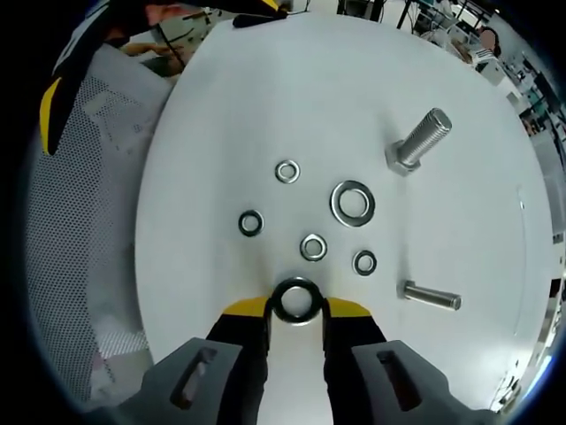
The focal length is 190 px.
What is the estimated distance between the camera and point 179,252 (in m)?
0.130

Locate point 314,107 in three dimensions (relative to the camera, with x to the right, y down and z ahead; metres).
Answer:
(0.023, -0.101, 0.153)

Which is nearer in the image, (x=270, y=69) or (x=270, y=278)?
(x=270, y=278)

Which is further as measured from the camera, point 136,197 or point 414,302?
point 136,197

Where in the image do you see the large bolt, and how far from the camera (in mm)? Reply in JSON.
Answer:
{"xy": [416, 142], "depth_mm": 103}

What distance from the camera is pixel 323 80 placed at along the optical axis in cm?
16.2

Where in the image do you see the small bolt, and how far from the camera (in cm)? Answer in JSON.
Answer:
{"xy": [431, 295], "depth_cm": 8.5}

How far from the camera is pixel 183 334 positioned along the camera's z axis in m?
0.117

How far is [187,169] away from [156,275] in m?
0.097

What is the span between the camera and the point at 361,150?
0.143 meters

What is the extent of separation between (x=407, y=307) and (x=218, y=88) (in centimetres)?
28.3

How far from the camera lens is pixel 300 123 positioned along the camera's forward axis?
149mm

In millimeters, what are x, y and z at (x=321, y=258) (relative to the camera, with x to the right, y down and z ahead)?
(22, 29, 127)

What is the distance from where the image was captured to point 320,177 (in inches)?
5.46

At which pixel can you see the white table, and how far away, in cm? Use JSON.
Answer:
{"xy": [222, 105], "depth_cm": 15.8}

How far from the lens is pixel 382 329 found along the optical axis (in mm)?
114

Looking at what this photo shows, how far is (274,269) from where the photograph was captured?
0.127m

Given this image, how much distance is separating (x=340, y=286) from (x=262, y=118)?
153 mm

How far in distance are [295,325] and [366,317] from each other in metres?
0.061
